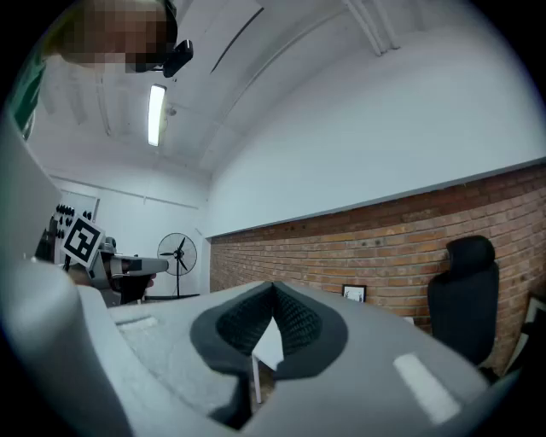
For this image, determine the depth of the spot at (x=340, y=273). 31.3 inches.
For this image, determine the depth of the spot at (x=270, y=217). 46.8 inches.
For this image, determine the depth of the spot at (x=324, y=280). 34.1 inches.
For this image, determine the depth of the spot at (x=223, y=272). 81.9 inches.
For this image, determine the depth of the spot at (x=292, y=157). 43.1 inches.
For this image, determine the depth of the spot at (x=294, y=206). 39.4 inches.
